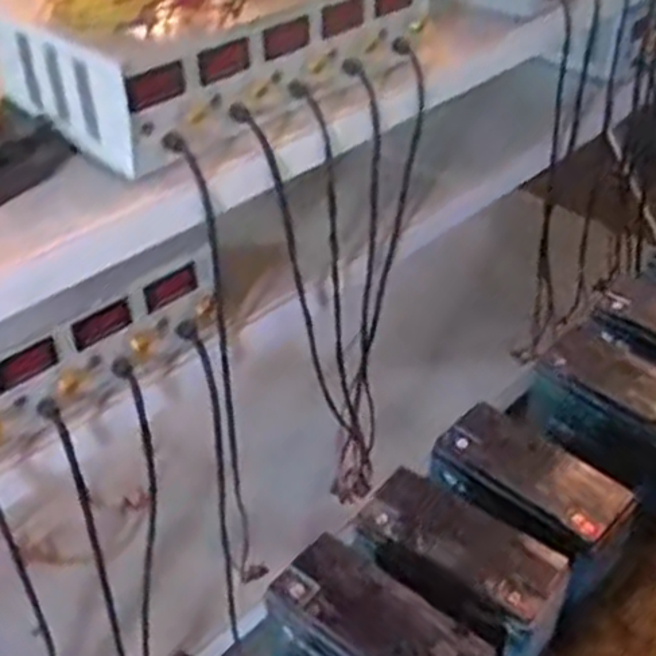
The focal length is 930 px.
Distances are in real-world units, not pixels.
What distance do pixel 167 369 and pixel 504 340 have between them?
0.874 meters

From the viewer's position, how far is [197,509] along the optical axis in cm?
137.5

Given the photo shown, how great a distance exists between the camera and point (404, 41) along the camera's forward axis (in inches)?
49.08

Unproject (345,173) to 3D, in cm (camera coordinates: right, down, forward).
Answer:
(2.3, -20.4, 122.0)

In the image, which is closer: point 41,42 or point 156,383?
point 41,42

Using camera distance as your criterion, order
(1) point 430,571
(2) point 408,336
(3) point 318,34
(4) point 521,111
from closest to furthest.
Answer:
(1) point 430,571 → (3) point 318,34 → (4) point 521,111 → (2) point 408,336

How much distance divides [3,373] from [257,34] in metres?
0.486

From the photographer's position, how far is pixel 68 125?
1.108 metres

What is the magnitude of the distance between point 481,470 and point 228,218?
512 mm

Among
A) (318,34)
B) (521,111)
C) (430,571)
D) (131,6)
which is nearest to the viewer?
(430,571)

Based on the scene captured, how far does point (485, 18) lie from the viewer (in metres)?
1.465

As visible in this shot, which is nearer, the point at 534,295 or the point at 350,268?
the point at 350,268

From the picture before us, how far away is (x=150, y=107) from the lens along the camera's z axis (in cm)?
103.2

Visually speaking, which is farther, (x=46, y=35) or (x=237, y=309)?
(x=237, y=309)

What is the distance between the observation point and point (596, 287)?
198.4 centimetres

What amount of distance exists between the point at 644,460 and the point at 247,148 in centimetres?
56.7

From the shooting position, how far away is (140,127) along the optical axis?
103.2 cm

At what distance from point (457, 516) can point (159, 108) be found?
1.844ft

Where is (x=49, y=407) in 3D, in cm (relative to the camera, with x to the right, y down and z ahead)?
(-31.8, 9.1, 107.1)

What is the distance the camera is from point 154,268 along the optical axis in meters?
1.098

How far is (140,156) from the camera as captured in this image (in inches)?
41.17

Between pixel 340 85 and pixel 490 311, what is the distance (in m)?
0.776

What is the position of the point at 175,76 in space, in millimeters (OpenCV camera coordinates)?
(-168, -279, 1035)
